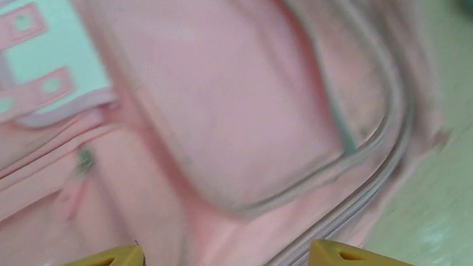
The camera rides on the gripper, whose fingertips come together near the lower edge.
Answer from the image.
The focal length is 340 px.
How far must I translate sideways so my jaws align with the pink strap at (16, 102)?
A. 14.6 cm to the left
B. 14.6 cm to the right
A. 14.6 cm to the left
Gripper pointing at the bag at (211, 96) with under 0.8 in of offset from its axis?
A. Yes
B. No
A. Yes
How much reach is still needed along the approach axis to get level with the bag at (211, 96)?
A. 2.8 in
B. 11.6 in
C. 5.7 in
C. 5.7 in
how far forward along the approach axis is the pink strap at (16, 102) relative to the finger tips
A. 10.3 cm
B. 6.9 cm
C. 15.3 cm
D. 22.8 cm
C. 15.3 cm
